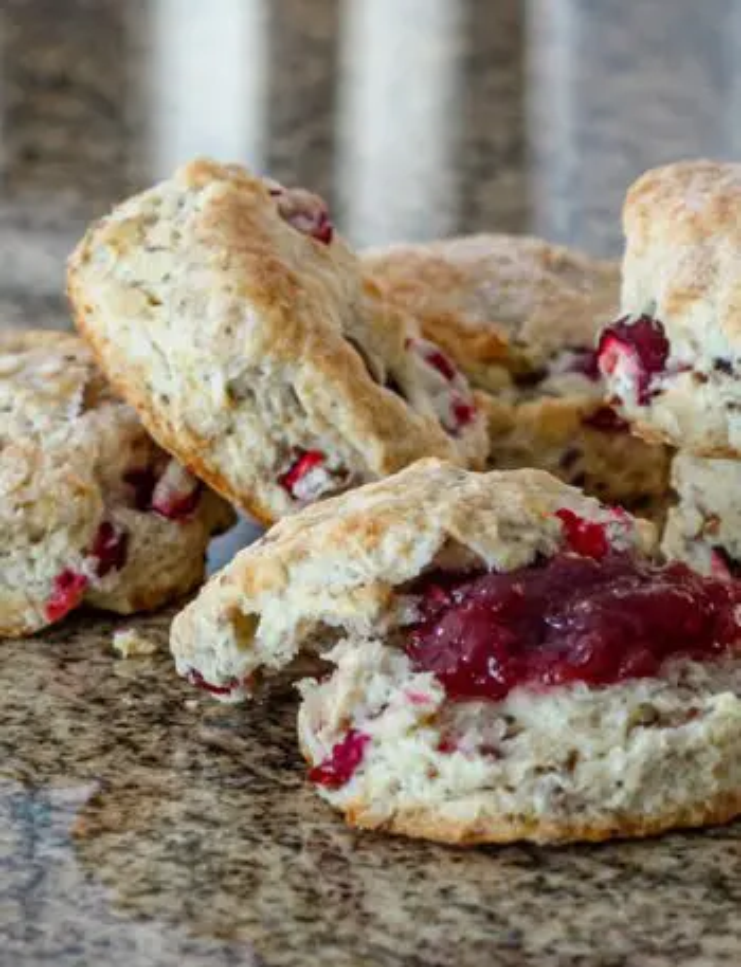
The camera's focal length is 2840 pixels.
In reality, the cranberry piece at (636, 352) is 1 centimeter wide.
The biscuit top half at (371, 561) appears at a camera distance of 37 centimeters.
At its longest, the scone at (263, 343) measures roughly 7 centimeters.
